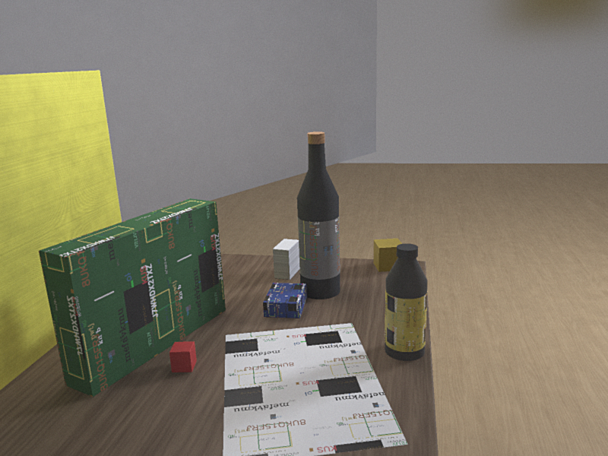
> Determine the distance from the cube near <384, 253> to the bottle near <318, 226>.
Looks like 21.0 centimetres.
> In this image, which is closer: the cube near <384, 253> or the box near <285, 300>?
Looks like the box.
> camera to point <140, 221> distance pls
It's about 78.9 centimetres away.
> What's the distance between the box near <285, 300> and point <44, 112>?
Just about 57.5 centimetres.
